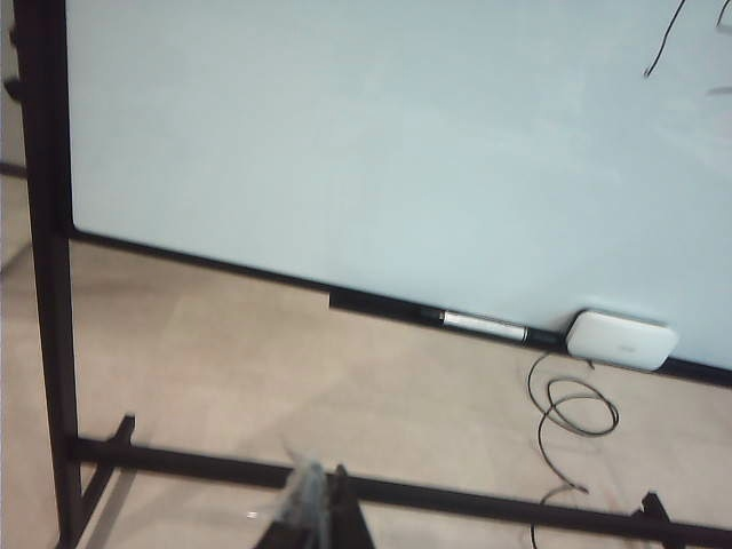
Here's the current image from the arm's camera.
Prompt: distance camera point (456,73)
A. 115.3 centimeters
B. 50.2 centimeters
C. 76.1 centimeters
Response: B.

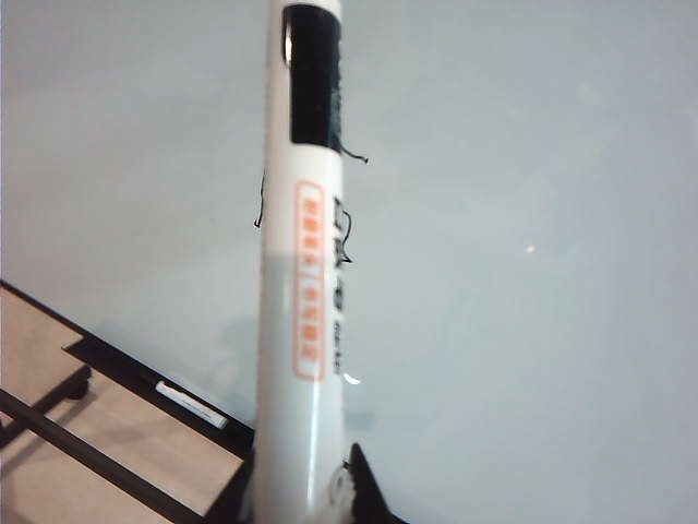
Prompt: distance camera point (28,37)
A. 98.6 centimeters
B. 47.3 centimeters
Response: B.

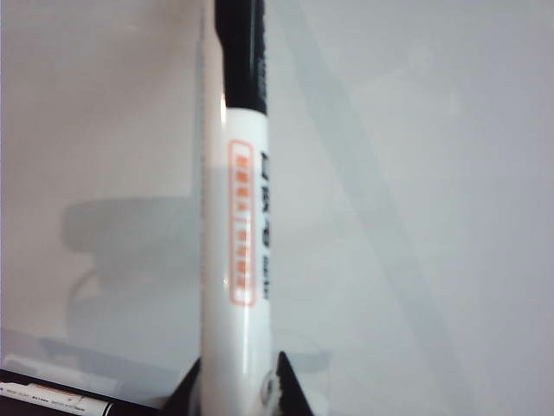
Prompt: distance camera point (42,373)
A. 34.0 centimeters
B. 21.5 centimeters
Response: A.

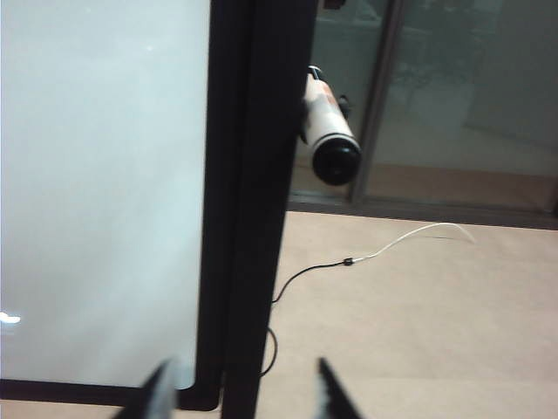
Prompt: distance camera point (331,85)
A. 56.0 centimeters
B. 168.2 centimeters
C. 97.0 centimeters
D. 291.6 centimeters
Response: B.

